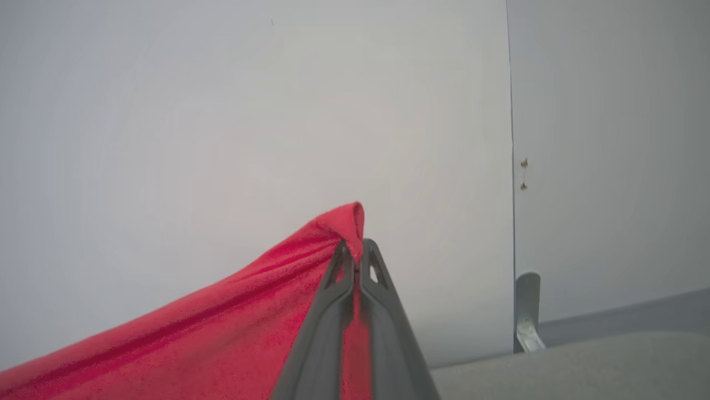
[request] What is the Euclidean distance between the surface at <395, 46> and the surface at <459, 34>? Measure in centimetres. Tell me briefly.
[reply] Looks like 8.5 centimetres.
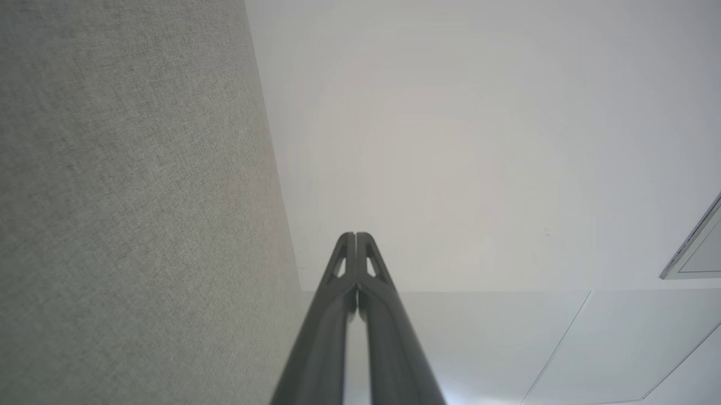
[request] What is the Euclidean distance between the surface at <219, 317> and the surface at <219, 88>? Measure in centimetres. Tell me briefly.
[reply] Looks like 20.8 centimetres.
